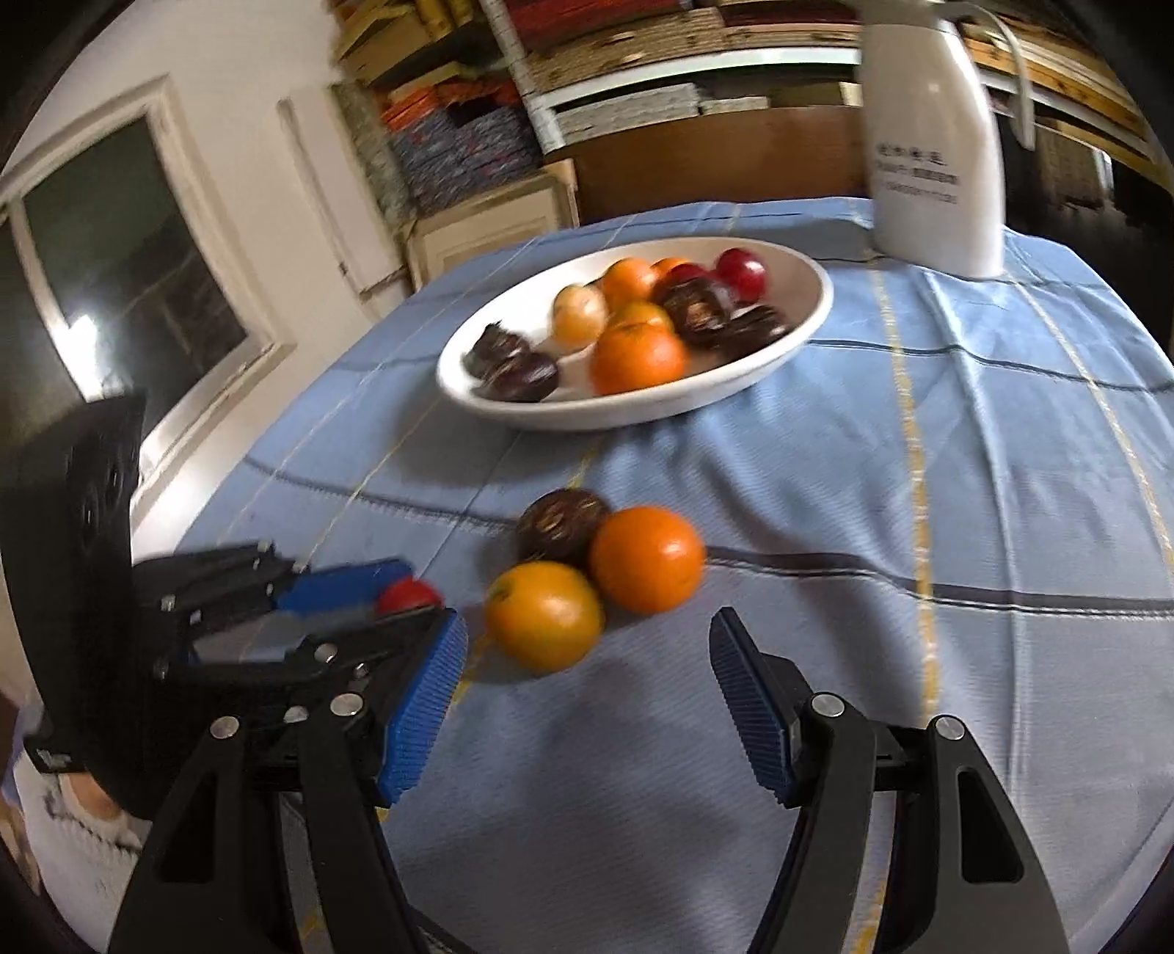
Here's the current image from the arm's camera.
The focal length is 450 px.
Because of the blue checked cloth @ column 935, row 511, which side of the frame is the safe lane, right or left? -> left
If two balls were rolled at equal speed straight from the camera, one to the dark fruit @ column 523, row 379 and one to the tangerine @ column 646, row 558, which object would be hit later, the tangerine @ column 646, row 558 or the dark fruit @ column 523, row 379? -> the dark fruit
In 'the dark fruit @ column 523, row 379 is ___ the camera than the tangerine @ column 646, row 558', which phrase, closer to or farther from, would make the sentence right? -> farther from
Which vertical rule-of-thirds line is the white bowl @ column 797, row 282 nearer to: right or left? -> right
